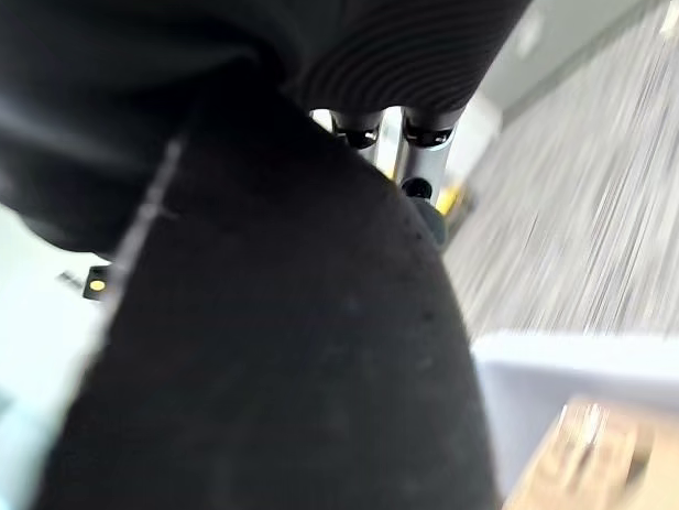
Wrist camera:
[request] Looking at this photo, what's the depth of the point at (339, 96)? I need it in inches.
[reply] 3.0 in
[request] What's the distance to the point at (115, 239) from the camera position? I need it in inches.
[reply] 2.6 in
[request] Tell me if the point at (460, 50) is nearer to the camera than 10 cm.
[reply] Yes
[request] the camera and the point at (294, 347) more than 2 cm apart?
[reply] Yes
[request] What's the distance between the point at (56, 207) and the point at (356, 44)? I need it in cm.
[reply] 6.0 cm
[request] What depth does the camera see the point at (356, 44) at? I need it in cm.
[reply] 6.4 cm
